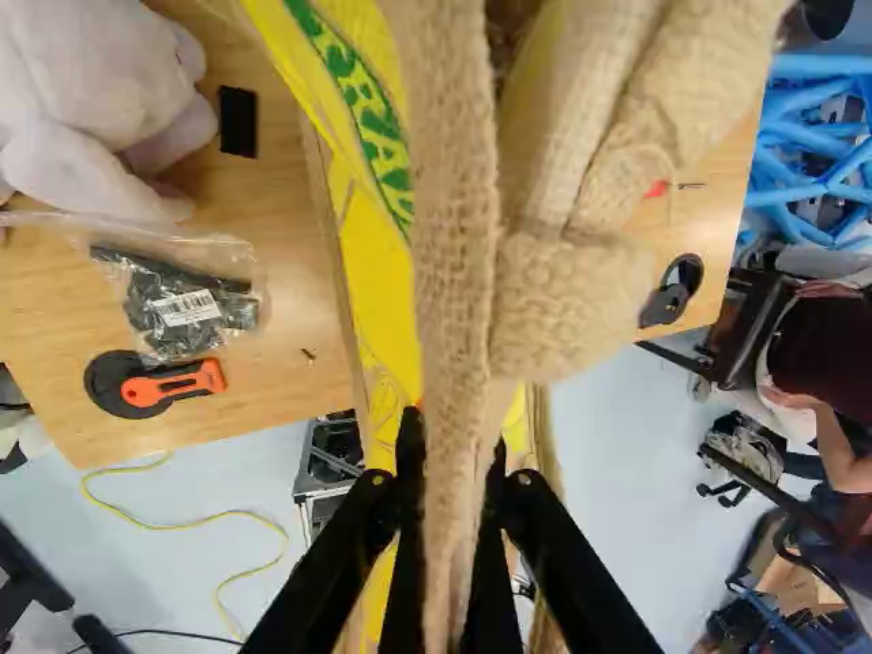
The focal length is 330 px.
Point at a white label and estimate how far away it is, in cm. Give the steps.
Pixel: (188, 307)
Opposite edges: (159, 314), (215, 303)
Apparent size = sqrt((215 - 159)**2 + (314 - 303)**2) = 57 px
Actual size ~ 5.6 cm
Depth = focal length * actual size / apparent size = 330 * 5.6 / 57 = 32.4 cm
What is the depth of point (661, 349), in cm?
138.3
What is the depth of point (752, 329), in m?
1.076
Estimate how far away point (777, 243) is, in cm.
145.0
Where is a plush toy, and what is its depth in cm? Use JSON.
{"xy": [101, 102], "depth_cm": 19.1}
